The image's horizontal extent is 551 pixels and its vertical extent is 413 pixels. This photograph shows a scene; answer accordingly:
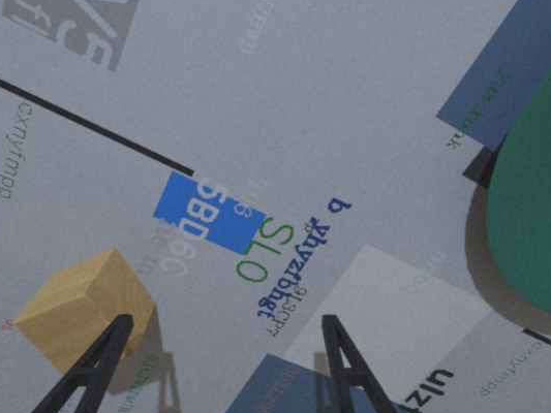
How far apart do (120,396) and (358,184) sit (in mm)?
179

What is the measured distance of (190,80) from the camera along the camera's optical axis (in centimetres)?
14.6

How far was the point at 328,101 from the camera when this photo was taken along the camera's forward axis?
0.493 feet

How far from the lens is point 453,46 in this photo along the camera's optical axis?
143mm

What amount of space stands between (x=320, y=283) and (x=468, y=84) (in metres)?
0.104

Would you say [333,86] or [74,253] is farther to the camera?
[74,253]

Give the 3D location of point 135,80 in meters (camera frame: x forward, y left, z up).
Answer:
(0.145, 0.052, 0.047)

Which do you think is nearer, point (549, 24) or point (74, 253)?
point (549, 24)

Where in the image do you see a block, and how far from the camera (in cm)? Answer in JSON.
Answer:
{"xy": [85, 309], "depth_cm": 14.6}

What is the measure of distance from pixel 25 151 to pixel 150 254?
0.216 feet

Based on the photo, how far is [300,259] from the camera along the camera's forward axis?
0.590ft

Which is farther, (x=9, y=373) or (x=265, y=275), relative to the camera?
(x=9, y=373)

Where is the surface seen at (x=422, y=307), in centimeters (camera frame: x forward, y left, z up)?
(19.3, -7.3, -5.0)

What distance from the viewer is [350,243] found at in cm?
17.7

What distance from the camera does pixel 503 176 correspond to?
0.148 meters

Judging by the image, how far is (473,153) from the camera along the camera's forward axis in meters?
0.160

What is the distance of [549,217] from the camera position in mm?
167
